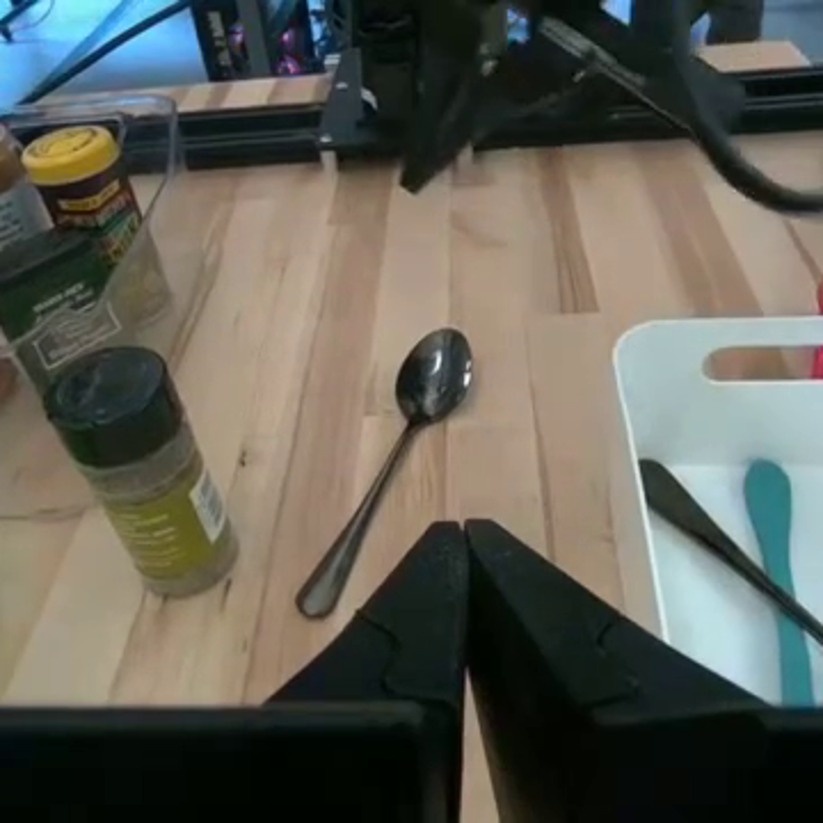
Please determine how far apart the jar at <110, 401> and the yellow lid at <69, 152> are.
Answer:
0.200 metres
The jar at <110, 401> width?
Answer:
0.040 metres
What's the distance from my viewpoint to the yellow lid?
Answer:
0.388 metres
